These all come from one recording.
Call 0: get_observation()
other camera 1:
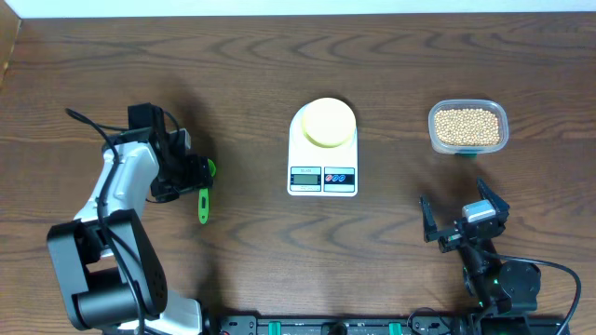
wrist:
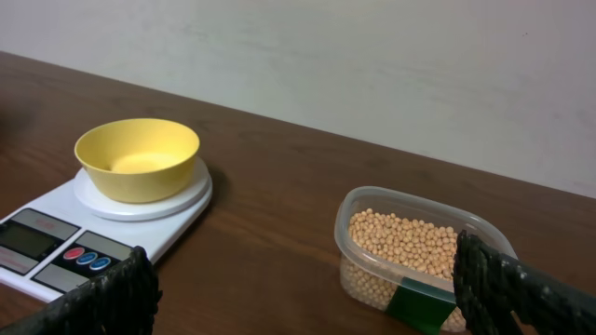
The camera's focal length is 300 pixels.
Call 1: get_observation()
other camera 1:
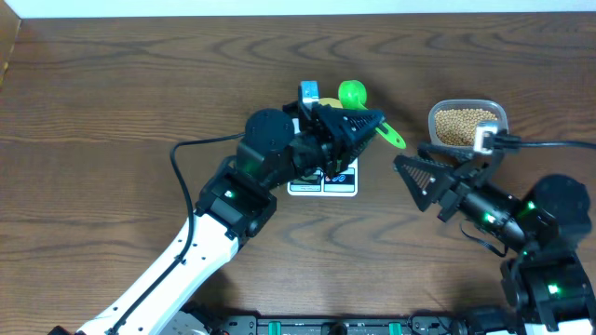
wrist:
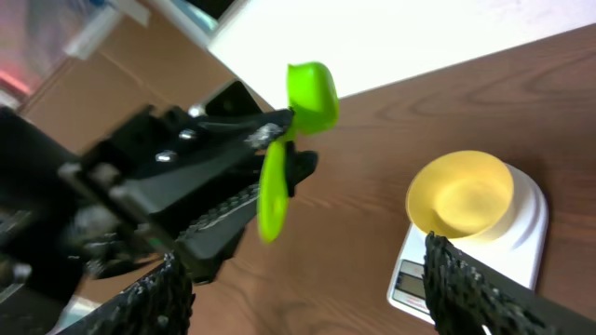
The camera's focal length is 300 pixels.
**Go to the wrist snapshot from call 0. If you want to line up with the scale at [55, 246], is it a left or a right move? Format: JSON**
{"answer": "left"}

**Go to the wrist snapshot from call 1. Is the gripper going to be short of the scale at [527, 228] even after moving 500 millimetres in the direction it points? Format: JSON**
{"answer": false}

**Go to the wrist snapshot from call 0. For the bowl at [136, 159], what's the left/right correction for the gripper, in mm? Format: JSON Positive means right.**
{"right_mm": -194}

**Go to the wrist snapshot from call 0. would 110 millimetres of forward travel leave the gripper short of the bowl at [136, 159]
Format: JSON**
{"answer": true}

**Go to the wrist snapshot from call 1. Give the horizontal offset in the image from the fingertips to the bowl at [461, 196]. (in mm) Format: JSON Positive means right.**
{"right_mm": 213}

